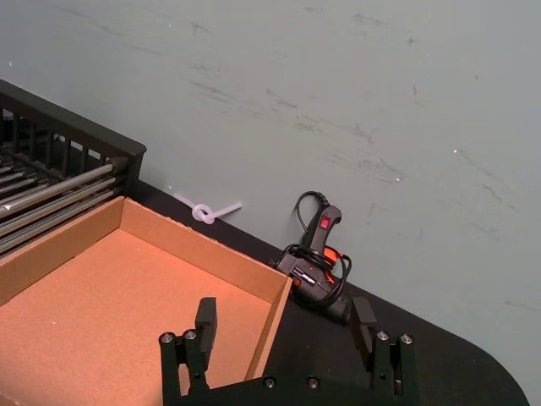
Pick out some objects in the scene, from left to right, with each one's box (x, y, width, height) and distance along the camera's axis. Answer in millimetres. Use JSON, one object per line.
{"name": "cardboard box", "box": [0, 198, 290, 208], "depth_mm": 268}
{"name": "black metal rack", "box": [0, 80, 146, 115], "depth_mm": 433}
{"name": "black glue gun", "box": [276, 191, 75, 133], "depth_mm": 361}

